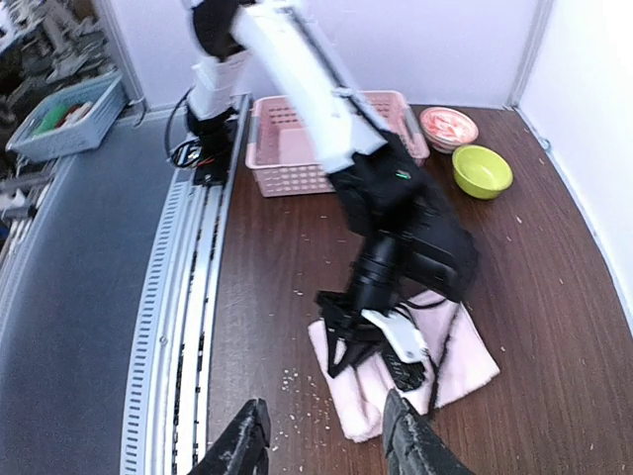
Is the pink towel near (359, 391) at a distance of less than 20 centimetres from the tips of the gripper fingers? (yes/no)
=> No
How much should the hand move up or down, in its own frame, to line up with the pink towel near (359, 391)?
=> 24.3 centimetres down
